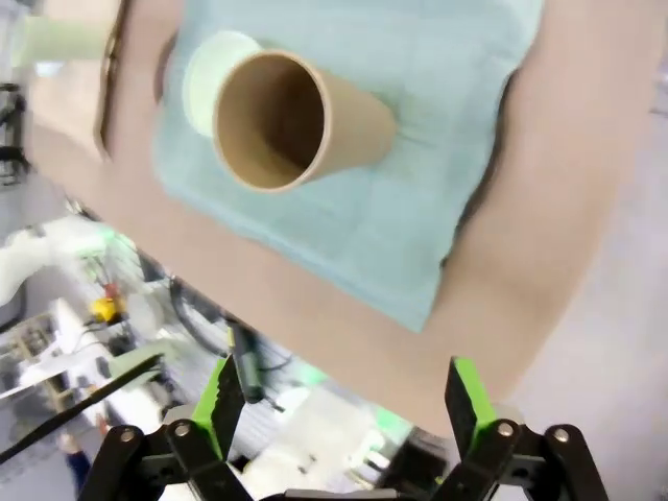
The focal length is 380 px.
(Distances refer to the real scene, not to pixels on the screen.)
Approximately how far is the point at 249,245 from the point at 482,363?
30.3cm

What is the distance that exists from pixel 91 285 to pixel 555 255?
115.1cm

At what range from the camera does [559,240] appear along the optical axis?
0.979 ft

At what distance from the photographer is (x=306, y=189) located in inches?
15.59

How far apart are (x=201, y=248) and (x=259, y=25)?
0.986ft

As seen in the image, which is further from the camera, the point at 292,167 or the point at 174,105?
the point at 174,105

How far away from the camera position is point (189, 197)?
1.561ft

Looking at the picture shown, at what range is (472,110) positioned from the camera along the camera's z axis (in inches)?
11.52

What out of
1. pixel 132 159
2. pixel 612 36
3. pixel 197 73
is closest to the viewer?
pixel 612 36

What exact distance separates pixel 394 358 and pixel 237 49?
368 millimetres

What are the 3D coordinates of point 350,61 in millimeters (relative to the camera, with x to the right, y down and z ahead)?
(11, -191, 330)

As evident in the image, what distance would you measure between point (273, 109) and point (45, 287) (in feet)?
13.362

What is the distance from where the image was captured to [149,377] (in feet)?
2.531

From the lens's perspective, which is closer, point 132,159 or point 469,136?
point 469,136

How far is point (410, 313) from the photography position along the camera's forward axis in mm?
384

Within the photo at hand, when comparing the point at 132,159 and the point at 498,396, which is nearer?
the point at 498,396

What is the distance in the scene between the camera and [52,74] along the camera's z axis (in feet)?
1.820

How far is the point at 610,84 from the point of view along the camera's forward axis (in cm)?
23.9

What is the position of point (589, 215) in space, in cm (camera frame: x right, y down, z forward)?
(21.9, -3.8, 28.0)

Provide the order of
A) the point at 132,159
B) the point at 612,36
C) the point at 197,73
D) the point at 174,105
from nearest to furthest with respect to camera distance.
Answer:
the point at 612,36, the point at 197,73, the point at 174,105, the point at 132,159

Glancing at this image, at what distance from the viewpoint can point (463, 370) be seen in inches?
4.67

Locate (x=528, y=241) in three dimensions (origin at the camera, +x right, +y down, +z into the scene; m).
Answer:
(0.171, -0.016, 0.313)

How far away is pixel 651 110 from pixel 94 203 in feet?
2.716
